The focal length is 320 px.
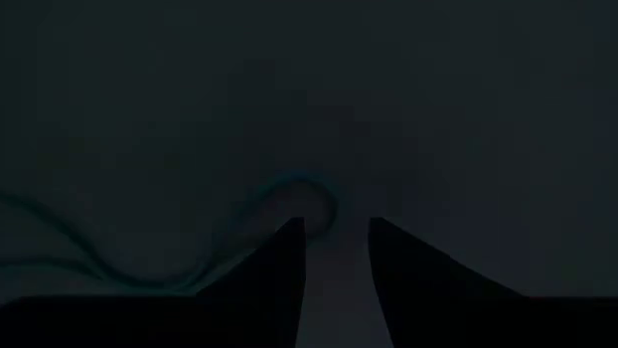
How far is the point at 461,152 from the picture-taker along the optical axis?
10.5 cm

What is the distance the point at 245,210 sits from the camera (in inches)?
4.24

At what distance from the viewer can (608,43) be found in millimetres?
96

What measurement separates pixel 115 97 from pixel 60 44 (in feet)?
0.064

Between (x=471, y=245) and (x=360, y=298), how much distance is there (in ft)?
0.147

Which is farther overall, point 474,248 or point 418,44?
point 474,248

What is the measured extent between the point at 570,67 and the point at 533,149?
0.087 ft

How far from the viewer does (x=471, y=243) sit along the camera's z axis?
0.115 m

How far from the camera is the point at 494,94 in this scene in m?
0.100

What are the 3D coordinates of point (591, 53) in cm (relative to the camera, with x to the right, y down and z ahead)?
(8.6, -3.7, 9.7)

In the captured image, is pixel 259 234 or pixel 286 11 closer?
pixel 286 11

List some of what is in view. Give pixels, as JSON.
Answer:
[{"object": "teal rubber band", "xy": [292, 198]}]

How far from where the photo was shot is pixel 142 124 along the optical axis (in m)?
0.098

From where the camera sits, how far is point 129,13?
89 millimetres

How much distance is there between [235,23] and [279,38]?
1.3 cm

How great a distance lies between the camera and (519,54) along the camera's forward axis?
96mm

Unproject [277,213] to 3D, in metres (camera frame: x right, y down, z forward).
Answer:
(-0.010, 0.013, 0.108)
